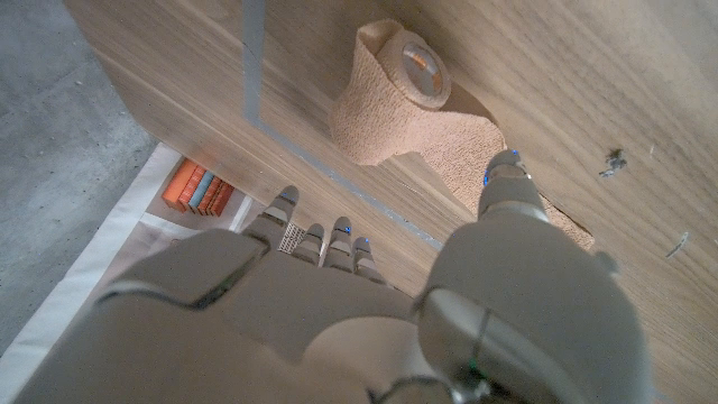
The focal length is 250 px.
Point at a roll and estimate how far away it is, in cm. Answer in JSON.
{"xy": [439, 92], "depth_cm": 14.9}
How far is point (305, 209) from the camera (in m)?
0.44
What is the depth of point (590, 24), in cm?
12.1
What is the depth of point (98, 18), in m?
0.27
